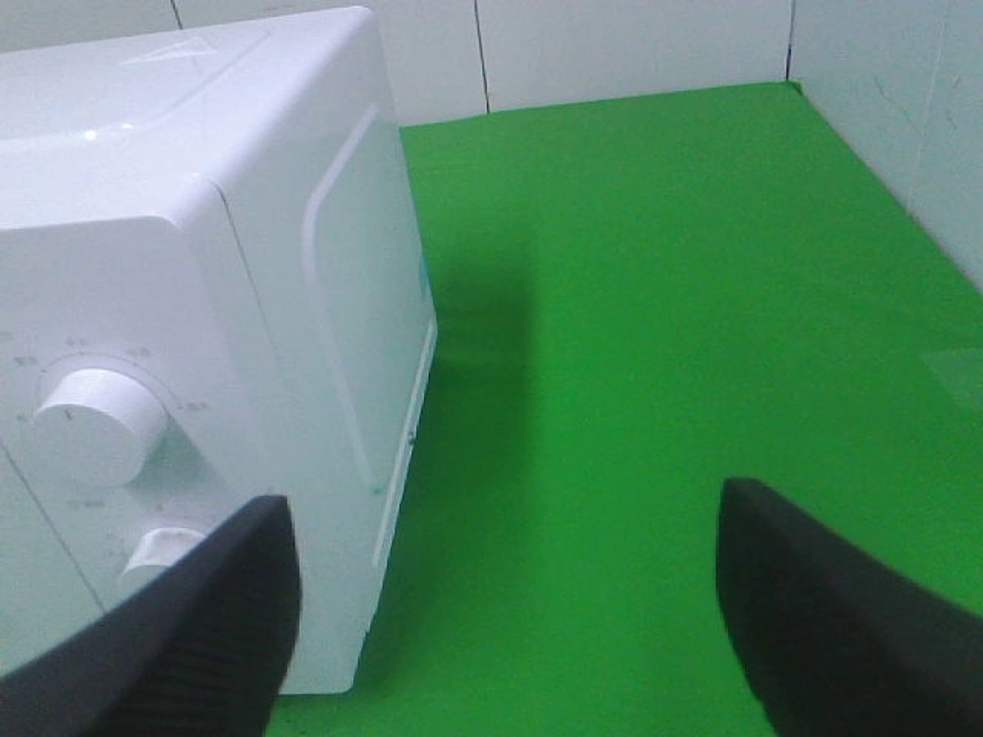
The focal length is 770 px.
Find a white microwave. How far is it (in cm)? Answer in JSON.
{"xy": [220, 326], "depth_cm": 24.0}
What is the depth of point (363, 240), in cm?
39.0
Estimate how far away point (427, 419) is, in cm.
51.7
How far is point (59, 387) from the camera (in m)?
0.246
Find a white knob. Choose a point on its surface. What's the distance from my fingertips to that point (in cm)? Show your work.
Where the fingertips would meet: pixel (493, 539), depth ≈ 12.0 cm
White knob: pixel (100, 423), depth ≈ 24.0 cm
Forward = object depth - fingertip depth = 24.0 - 12.0 = 12.0 cm
Right of the fingertips ≈ -12.2 cm
Down from the fingertips ≈ -0.6 cm
Distance = √(forward² + right² + down²) = √(12.0² + (-12.2)² + (-0.6)²) = 17.1 cm
